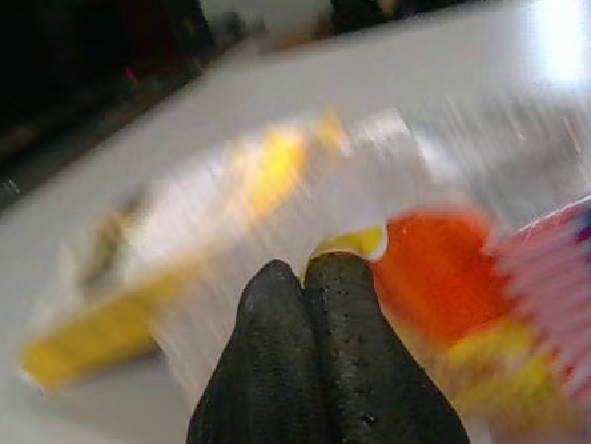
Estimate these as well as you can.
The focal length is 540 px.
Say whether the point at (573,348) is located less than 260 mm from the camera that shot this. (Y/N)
Y
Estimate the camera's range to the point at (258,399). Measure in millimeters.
61 mm
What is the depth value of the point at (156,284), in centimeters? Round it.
21 cm
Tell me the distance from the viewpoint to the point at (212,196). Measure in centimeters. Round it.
23 cm
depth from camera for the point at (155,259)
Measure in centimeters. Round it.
22 cm
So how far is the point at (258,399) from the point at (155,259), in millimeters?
173 mm
